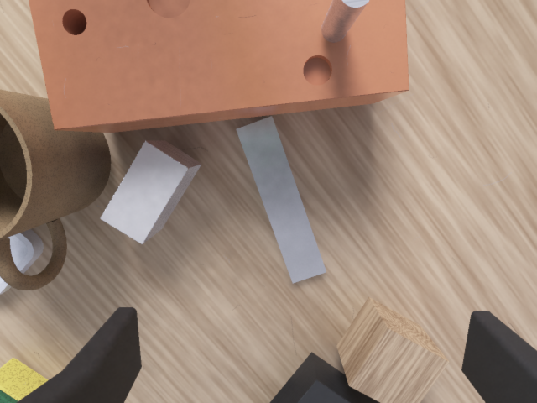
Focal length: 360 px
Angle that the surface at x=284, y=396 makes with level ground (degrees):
90°
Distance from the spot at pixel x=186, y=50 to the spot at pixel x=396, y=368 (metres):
0.26 m
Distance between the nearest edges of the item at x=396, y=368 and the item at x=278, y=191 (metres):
0.05 m
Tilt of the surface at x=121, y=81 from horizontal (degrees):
0°
